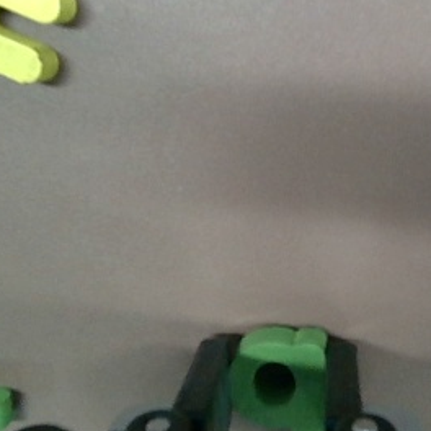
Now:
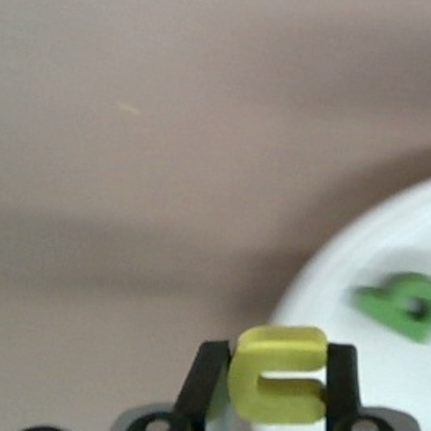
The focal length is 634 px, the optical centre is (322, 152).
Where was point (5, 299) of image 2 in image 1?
[422, 357]
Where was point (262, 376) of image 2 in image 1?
moved
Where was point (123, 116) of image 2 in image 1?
out of view
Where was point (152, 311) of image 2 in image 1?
out of view
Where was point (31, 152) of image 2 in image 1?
out of view
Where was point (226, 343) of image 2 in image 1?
on the gripper
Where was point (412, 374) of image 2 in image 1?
out of view
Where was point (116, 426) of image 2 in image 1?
on the gripper
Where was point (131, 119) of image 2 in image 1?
out of view
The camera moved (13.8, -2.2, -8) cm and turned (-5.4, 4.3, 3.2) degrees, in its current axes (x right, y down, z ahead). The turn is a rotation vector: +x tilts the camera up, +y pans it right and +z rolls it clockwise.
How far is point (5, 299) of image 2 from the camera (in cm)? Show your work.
Match in image 1: (422, 357)
Lens distortion: small
Without the rotation = (422, 357) rotated by (5.4, -4.3, -3.2) degrees = (381, 287)
Disparity in x = 381 - 5 = 376 px
Pixels from centre = 381 - 322 = 59 px
Depth = (focal length * move right - pixels from centre * move ahead) / disparity = (634 * 13.8 - 59 * (-8)) / 376 = (8749.2 - (-472)) / 376 = 9221.2 / 376 = 24.5 cm
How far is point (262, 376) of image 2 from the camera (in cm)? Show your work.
Match in image 1: it moved, so can't triangulate
Depth by eye ~ 15.4 cm
